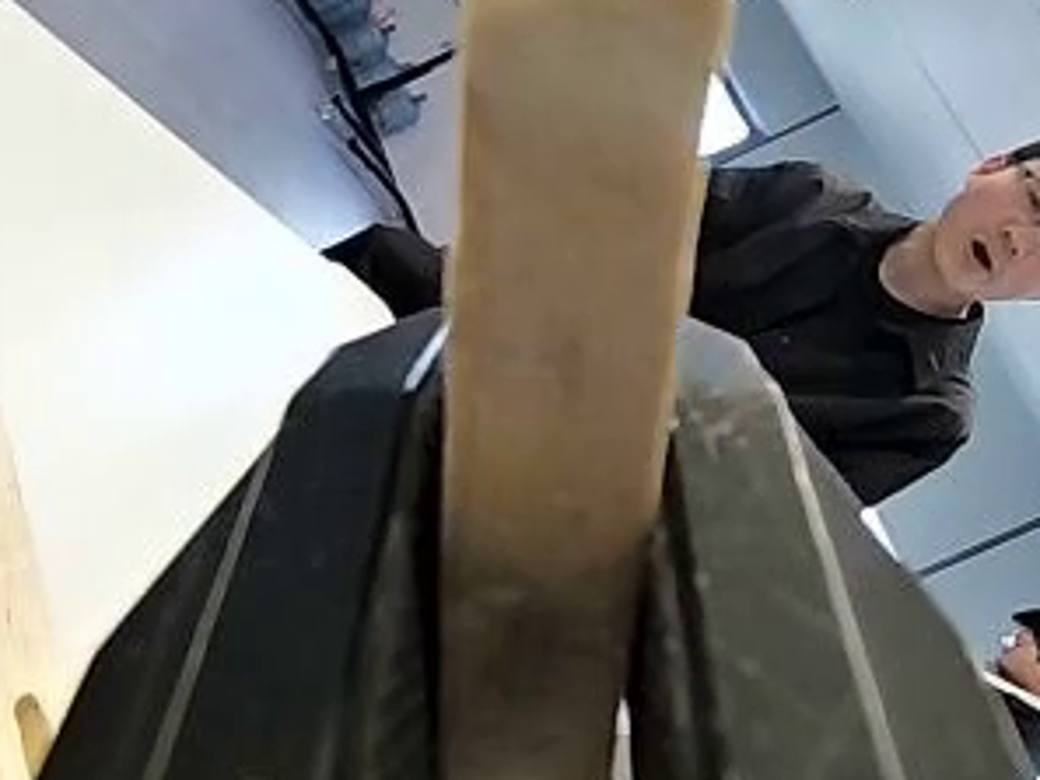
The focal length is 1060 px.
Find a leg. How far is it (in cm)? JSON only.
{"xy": [572, 92], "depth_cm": 5.8}
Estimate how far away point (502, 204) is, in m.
0.060
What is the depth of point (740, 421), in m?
0.074
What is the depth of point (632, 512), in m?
0.067
